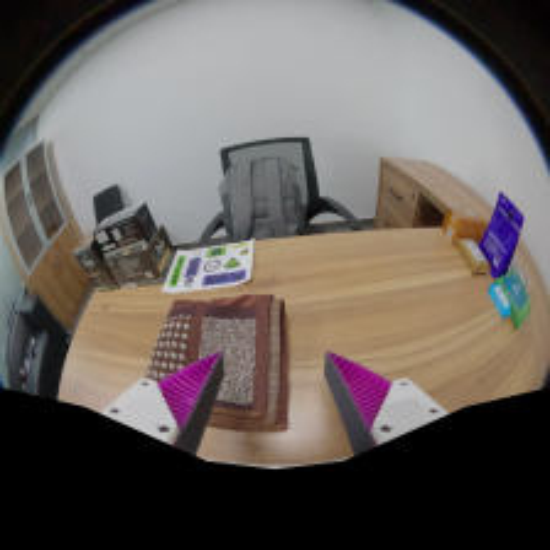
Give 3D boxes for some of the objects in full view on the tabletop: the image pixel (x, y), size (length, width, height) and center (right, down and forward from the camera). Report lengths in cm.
brown folded cloth: [276, 416], [18.7, 8.2, 4.3], [-0.4, 12.3, 24.2] cm
brown folded cloth: [239, 327], [15.8, 15.6, 5.6], [-8.2, 10.6, 26.4] cm

